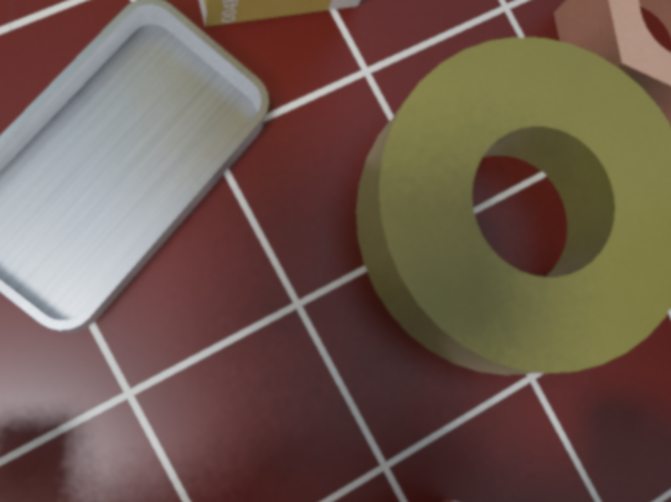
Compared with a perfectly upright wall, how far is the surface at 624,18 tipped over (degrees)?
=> ~90 degrees
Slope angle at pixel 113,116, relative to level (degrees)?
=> ~0 degrees
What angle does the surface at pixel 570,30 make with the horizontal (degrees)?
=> ~90 degrees
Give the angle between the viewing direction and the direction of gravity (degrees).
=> ~16 degrees
